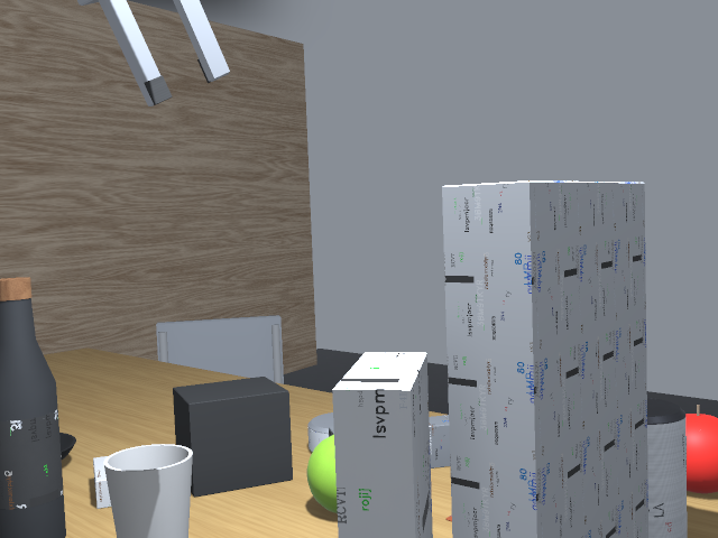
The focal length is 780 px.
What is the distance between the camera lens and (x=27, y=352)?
64.7cm

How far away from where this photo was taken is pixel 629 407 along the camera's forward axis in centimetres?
53.9

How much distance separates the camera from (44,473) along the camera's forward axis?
649 mm

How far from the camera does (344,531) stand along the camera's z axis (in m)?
0.396

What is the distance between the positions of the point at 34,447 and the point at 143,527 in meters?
0.145

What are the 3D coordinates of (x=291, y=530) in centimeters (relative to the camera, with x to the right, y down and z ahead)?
(-6.0, 23.0, 67.9)

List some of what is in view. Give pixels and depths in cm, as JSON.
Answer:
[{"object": "box", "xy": [235, 434], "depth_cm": 77.8}, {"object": "bottle", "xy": [22, 421], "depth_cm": 63.7}]

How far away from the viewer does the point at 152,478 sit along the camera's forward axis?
1.831 ft

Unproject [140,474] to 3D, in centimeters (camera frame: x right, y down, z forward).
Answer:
(-15.8, 14.9, 55.6)

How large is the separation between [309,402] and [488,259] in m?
0.750

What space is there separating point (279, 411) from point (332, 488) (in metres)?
0.137

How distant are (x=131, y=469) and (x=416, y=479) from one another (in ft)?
0.982

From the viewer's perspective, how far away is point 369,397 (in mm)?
388

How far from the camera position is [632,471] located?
1.787 feet

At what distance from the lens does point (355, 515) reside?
39.4 centimetres

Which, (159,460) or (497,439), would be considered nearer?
(497,439)

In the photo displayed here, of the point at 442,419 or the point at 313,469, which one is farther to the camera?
the point at 442,419

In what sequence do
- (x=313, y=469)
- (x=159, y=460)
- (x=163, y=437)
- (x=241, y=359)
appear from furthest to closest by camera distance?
(x=241, y=359)
(x=163, y=437)
(x=313, y=469)
(x=159, y=460)
